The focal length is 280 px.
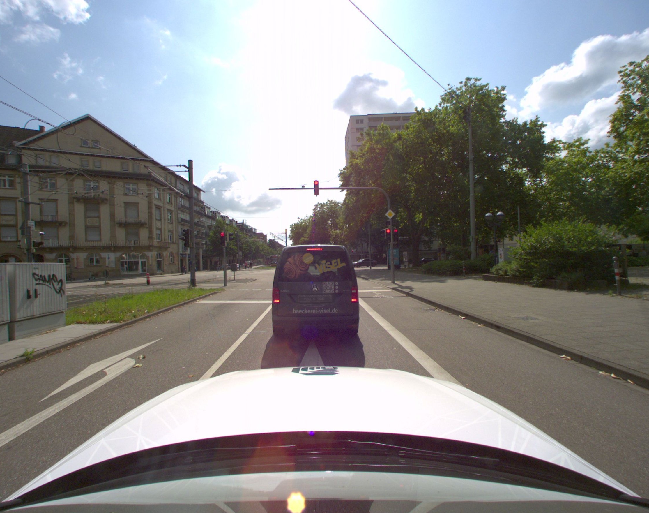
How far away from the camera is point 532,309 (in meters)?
7.20

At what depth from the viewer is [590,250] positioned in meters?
10.3

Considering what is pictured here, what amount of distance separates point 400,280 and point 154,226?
1701 inches

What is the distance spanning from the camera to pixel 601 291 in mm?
9379

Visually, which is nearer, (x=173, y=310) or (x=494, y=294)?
(x=173, y=310)

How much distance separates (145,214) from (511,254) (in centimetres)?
4840

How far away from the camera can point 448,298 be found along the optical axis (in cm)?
968

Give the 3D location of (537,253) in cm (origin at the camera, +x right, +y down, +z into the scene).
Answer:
(834, -10, 1158)

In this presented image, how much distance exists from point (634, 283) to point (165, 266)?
177ft

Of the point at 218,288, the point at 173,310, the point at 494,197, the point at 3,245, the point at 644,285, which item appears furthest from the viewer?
the point at 3,245

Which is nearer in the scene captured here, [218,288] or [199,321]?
[199,321]

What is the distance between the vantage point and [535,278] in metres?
11.6

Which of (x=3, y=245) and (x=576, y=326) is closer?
(x=576, y=326)

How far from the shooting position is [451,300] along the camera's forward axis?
9280 millimetres

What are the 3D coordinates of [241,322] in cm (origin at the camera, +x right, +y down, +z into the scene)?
(-209, 161, 688)

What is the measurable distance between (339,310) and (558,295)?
7950 mm

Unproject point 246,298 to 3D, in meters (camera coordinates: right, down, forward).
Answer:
(-3.11, 1.64, 10.93)

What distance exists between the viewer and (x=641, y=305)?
703 cm

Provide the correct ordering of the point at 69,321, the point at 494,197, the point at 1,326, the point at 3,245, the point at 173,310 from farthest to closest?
1. the point at 3,245
2. the point at 494,197
3. the point at 173,310
4. the point at 69,321
5. the point at 1,326

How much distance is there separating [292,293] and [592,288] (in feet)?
35.0

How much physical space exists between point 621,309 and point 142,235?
169ft

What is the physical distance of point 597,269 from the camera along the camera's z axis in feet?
34.0

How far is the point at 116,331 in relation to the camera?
598cm
